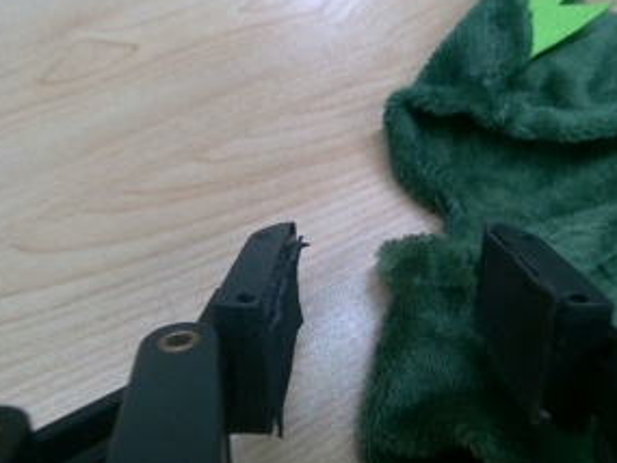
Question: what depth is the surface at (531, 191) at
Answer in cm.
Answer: 13.4 centimeters

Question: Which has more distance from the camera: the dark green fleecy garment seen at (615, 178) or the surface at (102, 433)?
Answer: the dark green fleecy garment seen at (615, 178)

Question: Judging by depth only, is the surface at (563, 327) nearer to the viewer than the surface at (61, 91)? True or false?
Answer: true

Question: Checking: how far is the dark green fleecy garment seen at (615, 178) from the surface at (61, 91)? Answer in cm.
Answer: 17.0 centimeters

